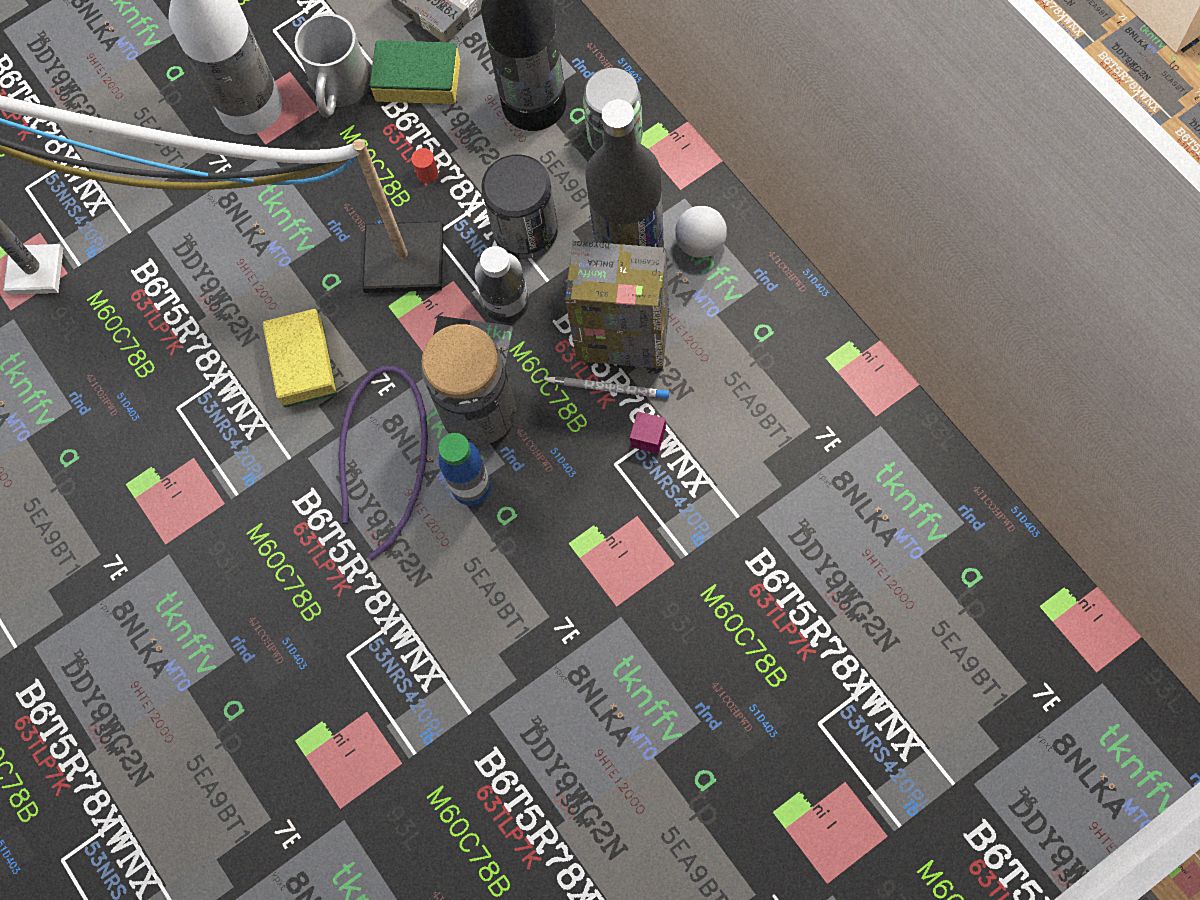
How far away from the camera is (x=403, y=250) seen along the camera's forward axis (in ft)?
5.694

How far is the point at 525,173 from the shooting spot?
1670 mm

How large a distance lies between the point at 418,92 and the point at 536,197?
0.826 feet

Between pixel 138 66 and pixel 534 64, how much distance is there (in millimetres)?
516

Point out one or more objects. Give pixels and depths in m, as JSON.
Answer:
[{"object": "sponge", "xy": [299, 358], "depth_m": 1.700}, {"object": "pen", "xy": [608, 387], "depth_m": 1.694}]

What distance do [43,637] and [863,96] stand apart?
1189 mm

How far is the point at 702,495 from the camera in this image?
1657 millimetres

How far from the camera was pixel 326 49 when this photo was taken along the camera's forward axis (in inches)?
72.27

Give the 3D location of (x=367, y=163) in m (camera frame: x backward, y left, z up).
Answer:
(-1.551, 0.230, 0.283)

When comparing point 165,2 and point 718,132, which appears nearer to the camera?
point 165,2

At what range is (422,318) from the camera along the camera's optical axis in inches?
68.59

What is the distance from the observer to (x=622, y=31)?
104.68 inches

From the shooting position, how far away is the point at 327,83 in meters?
1.790

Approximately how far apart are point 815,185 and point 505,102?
70.8 centimetres

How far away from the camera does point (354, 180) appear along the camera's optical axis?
5.919 ft

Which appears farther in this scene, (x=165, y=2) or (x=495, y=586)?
(x=165, y=2)

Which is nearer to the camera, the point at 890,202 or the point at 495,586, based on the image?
the point at 495,586

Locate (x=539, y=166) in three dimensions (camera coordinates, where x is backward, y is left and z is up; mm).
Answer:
(-1671, 64, 302)
